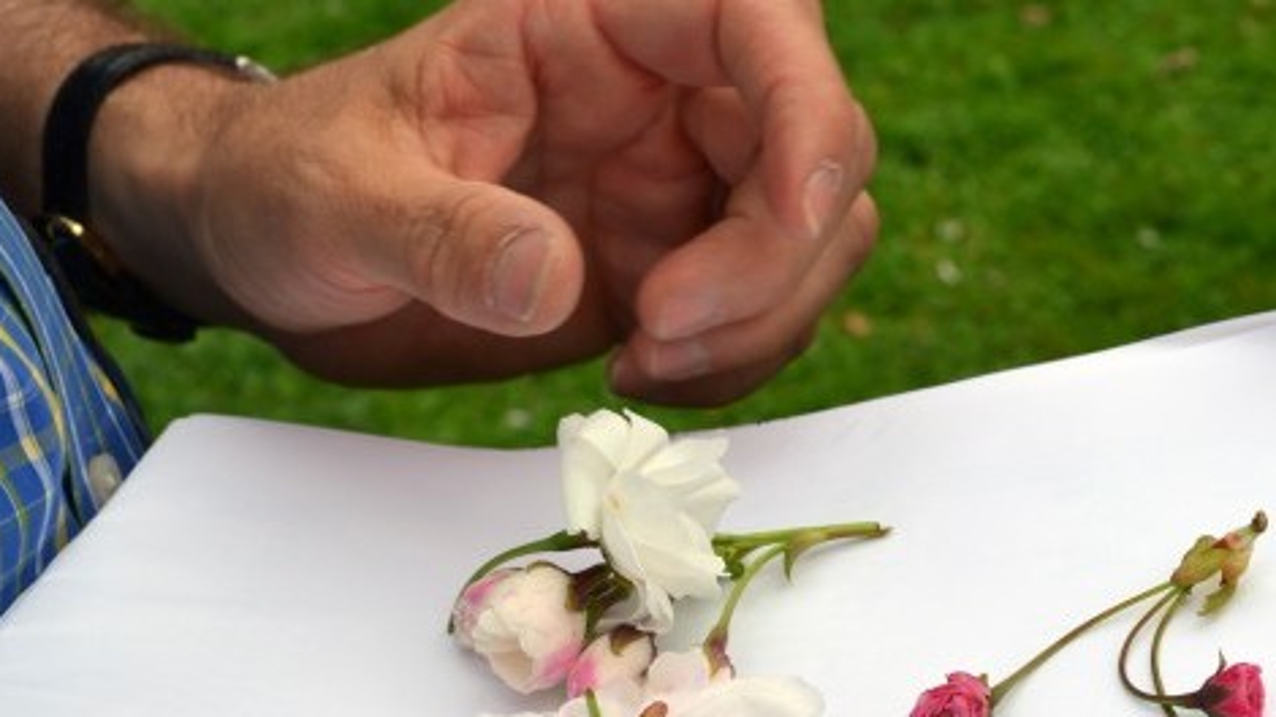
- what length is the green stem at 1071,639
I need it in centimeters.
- 3.5 cm
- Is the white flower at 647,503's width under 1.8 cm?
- No
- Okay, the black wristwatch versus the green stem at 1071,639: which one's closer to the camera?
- The green stem
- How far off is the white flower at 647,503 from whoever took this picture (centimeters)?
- 52.8 cm
